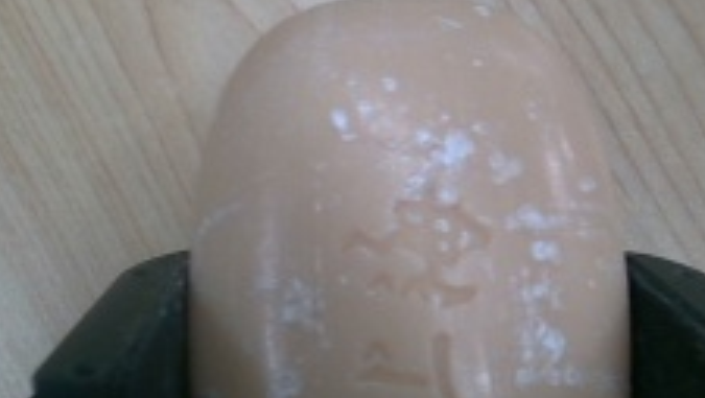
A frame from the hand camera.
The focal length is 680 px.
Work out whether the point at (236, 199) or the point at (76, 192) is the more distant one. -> point at (76, 192)
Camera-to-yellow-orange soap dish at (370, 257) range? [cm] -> not found
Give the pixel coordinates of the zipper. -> can't see any zipper
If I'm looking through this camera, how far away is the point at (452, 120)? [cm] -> 7.6
